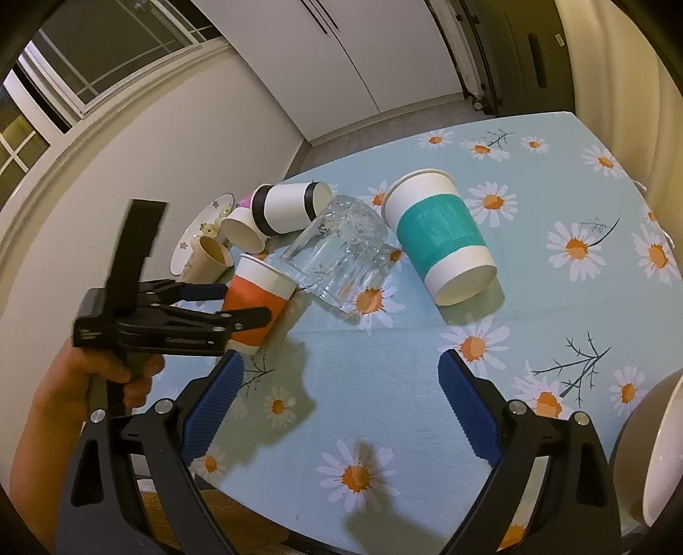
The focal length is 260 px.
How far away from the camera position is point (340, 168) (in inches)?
15.42

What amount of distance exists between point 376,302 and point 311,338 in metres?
0.07

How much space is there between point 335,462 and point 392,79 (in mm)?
1556

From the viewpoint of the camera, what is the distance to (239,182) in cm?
105.0

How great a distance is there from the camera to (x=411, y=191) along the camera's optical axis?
188 millimetres

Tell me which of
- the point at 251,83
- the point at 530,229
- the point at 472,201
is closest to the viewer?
the point at 530,229

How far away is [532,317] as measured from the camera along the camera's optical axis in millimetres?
158

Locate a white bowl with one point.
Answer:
[658,453]

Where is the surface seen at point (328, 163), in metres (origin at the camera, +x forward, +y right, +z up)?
(0.420, -0.016, 0.207)

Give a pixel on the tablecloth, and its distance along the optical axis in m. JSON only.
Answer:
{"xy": [384, 384], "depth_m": 0.195}

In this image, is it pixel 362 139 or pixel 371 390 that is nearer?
pixel 371 390

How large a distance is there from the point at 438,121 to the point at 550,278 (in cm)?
126.0

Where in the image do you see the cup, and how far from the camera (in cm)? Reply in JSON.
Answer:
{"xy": [258, 299], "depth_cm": 24.7}

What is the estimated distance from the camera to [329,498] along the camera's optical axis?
0.16 meters

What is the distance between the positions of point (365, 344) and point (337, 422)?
0.235ft

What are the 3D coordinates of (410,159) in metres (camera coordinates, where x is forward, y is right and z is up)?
(0.321, 0.099, 0.171)

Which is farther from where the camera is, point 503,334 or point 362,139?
point 362,139

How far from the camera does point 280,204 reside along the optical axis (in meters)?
0.31

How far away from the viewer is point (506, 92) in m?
0.62

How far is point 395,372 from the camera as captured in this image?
19.6 cm
